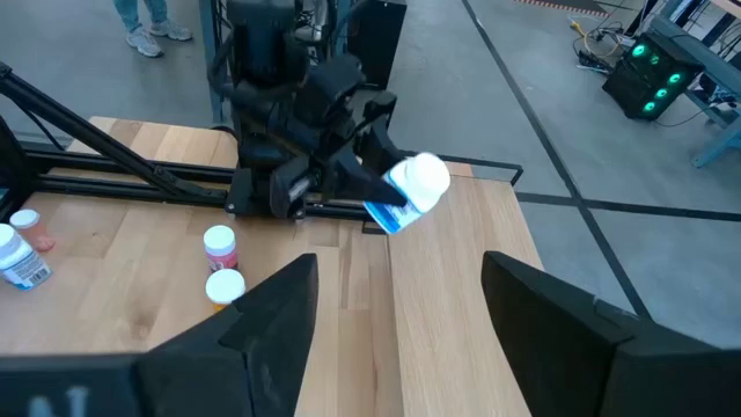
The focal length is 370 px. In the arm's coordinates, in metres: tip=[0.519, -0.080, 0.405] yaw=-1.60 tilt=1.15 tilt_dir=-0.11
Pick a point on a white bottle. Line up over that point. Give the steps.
White bottle: at (418, 175)
Going straight down, the gripper lands: below the image
Offset right in the image ≈ 0.054 m
Offset up in the image ≈ 0.187 m
Image right, in the arm's axes = (cos(yaw), sin(yaw)) = (cos(-1.60), sin(-1.60)) = (-0.029, -1.000)
Image up, in the arm's axes = (-sin(yaw), cos(yaw)) = (1.000, -0.029)
Move = offset right × image right + offset up × image up = 0.054 × (-0.029, -1.000) + 0.187 × (1.000, -0.029) = (0.185, -0.059) m
Target = tip + move = (0.519, -0.080) + (0.185, -0.059) = (0.704, -0.139) m
Length of the move = √(0.185² + (-0.059)²) = 0.194 m
Lined up to begin with (within 0.02 m)? 0.194 ≥ 0.02, so no
